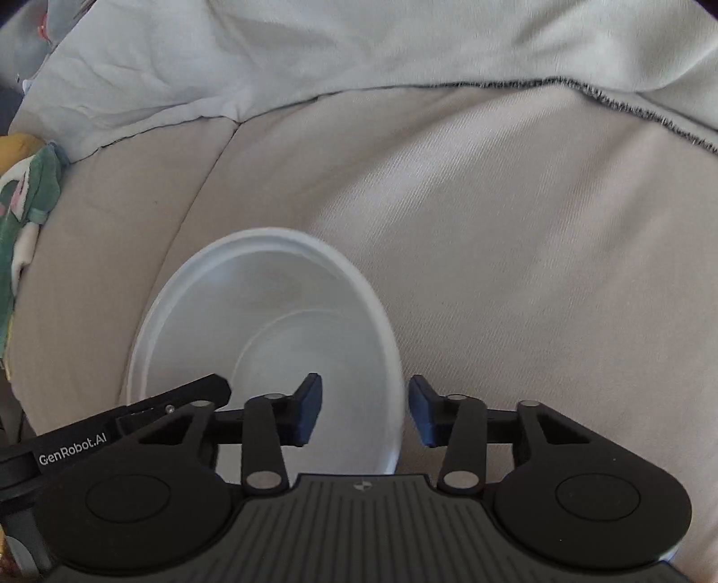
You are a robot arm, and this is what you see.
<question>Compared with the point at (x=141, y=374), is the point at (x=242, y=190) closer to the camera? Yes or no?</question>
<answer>No</answer>
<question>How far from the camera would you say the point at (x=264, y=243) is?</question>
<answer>13.5 cm</answer>
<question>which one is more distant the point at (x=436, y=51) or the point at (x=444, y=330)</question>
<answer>The point at (x=436, y=51)</answer>
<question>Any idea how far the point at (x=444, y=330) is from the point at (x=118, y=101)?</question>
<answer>66.8 cm</answer>
